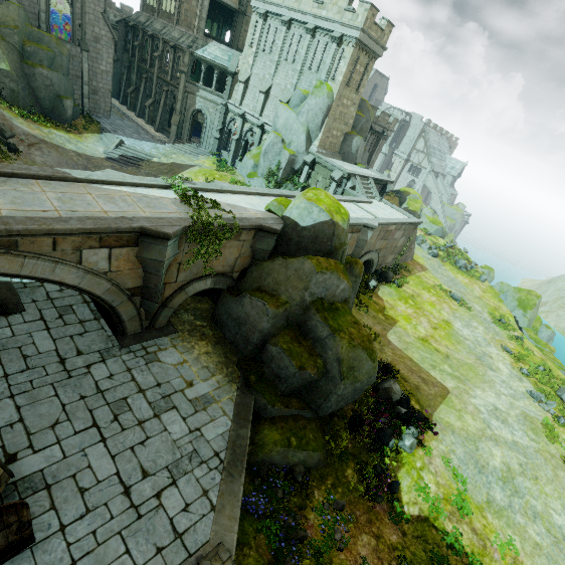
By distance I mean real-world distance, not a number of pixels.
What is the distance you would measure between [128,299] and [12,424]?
15.6ft

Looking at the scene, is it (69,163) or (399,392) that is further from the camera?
(69,163)

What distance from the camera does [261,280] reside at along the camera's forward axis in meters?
14.5

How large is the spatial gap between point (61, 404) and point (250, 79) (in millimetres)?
34549

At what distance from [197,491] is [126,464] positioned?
2175 mm

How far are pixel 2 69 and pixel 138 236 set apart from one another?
92.1ft

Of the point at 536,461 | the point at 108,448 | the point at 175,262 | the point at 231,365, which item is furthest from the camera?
the point at 536,461

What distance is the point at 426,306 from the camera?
25407mm

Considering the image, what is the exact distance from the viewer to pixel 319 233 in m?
14.7

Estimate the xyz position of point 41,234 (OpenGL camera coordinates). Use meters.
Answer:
(-6.33, 1.24, -8.87)

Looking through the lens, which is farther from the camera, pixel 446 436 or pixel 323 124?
pixel 323 124

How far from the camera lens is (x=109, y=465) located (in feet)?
29.7

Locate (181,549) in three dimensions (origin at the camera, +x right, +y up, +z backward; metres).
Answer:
(-2.55, -6.77, -7.96)

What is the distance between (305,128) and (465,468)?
27.3 meters

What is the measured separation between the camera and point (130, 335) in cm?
1288

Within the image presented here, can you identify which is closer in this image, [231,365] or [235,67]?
[231,365]

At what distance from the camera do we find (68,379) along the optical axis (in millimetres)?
10834

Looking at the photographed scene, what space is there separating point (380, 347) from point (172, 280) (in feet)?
39.3

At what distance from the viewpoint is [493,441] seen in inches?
583

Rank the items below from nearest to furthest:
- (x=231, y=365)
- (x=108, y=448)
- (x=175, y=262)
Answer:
1. (x=108, y=448)
2. (x=175, y=262)
3. (x=231, y=365)

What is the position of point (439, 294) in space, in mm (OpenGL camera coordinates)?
(14387, -1082, -28644)

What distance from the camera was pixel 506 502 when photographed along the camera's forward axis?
1272cm

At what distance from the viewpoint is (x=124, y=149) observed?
105ft
